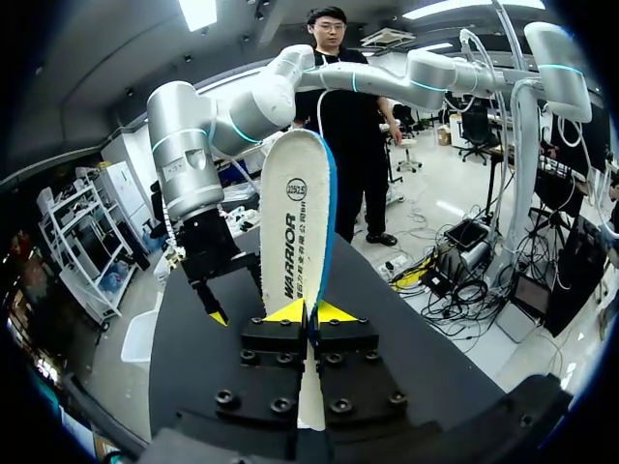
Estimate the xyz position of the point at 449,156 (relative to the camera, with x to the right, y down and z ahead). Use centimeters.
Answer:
(237.6, -123.0, 278.8)

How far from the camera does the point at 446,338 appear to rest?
267 mm

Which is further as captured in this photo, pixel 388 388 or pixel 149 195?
pixel 149 195

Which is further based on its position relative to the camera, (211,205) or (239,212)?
(239,212)

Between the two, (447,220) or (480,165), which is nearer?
(447,220)

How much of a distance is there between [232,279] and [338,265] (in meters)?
0.326

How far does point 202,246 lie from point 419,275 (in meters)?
1.275

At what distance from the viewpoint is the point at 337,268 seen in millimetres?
512

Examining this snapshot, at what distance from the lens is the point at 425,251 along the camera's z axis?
142.0 cm

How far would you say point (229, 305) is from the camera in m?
0.496

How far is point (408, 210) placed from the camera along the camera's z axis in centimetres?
192.6

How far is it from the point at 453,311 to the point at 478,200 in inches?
61.22

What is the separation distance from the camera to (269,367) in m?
0.062

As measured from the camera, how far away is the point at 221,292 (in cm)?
55.0

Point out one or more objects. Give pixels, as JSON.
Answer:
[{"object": "insole", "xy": [295, 222]}]

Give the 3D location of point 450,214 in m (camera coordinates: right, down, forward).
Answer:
(1.361, -0.130, 1.672)

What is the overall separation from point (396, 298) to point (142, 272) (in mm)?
3761

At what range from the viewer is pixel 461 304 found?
84.0 cm
